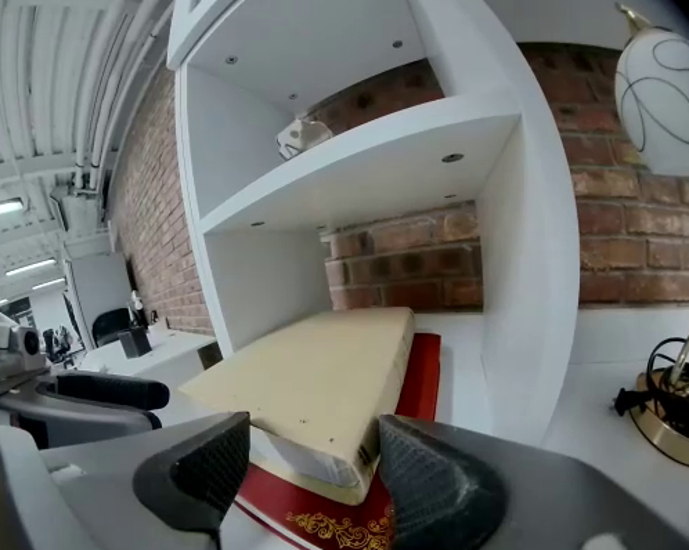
Check if the surface at [281, 423] is closer to camera than the surface at [162, 297]. Yes
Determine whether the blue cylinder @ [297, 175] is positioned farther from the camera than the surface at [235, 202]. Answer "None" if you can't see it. None
Please report how much more distance separates the camera from the surface at [143, 187] than from the surface at [216, 136]. No need to be exact. Don't use digits. Seventy-six centimetres
Which is the closer of the two, the surface at [267, 148] or the shelf @ [370, 159]? Answer "None" if you can't see it. The shelf @ [370, 159]
